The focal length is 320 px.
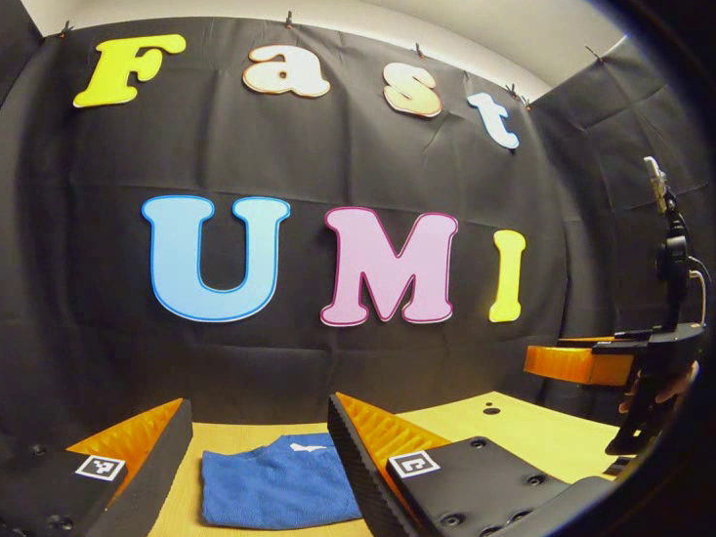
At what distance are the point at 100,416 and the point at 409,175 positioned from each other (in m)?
1.078

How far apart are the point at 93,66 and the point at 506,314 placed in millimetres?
1486

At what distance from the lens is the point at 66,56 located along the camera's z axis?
39.1 centimetres

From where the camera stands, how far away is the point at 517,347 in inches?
38.50

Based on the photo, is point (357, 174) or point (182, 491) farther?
point (357, 174)

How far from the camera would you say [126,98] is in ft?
1.647

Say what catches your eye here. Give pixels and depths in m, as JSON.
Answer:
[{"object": "garment", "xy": [279, 489], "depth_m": 0.394}]

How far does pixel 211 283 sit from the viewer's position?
61.8cm

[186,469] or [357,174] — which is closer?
[186,469]

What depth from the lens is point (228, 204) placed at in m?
0.625

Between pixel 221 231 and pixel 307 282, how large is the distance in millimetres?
233

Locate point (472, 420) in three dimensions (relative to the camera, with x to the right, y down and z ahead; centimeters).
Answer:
(35.2, 45.6, 73.2)

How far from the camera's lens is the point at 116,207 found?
52.2 centimetres

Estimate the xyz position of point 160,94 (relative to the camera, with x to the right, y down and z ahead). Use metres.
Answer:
(-0.441, -0.501, 0.540)

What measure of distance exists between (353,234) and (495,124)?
28.94 inches

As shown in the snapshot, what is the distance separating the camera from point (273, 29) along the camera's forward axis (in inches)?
25.56

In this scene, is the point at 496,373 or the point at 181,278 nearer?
the point at 181,278

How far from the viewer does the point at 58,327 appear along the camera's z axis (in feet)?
1.513
